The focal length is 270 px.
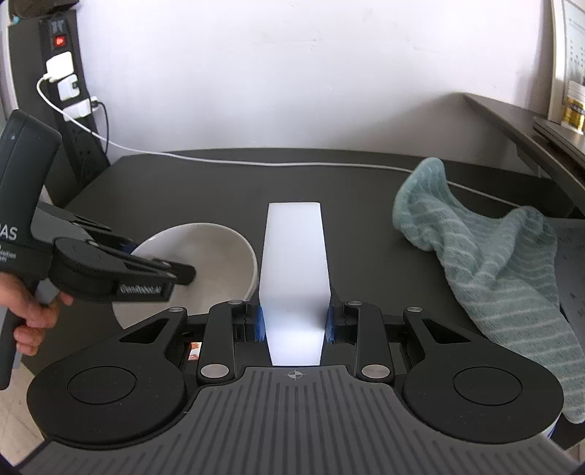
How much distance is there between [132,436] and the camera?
0.033m

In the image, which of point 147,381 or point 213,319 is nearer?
point 147,381

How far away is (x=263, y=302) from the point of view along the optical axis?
105 mm

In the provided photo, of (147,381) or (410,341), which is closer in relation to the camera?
(147,381)

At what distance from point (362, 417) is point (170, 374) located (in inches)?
1.74

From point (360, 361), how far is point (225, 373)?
3.4cm

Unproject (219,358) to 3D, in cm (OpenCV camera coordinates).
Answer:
(-2.1, 3.1, 6.4)

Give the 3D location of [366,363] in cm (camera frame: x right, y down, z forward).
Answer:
(1.7, 3.1, 6.2)

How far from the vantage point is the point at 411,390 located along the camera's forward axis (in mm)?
50

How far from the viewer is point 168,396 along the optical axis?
4.6 centimetres

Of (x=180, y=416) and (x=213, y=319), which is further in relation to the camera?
(x=213, y=319)

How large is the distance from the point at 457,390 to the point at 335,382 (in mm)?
29

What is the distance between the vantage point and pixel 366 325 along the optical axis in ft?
0.268

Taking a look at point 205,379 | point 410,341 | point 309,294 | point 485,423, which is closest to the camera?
point 485,423

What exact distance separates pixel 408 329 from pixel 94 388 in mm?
93

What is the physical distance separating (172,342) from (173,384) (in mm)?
21

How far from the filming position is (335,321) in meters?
0.101

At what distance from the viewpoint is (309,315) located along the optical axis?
4.35 inches

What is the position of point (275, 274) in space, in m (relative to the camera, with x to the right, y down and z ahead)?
(-0.010, 0.015, 0.111)

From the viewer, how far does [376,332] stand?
7.7 centimetres

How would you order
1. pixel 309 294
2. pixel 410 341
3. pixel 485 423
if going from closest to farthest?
pixel 485 423 < pixel 410 341 < pixel 309 294

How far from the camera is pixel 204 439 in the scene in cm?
3.7
